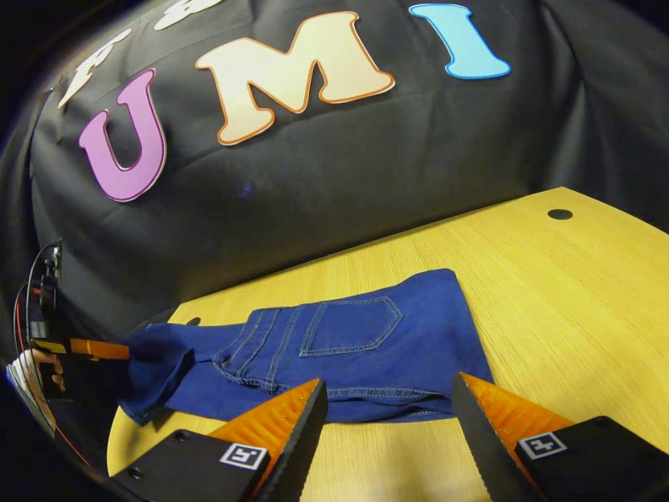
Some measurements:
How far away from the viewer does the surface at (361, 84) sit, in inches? Its depth is about 17.5 in.
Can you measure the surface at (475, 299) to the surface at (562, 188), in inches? About 20.5 in.
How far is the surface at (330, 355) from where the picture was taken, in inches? Maybe 12.4 in.
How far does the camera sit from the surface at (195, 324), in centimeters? The surface at (195, 324) sits about 56.0 cm away.
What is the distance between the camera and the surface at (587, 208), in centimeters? The camera is 38.4 cm from the surface at (587, 208).
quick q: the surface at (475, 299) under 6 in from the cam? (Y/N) N
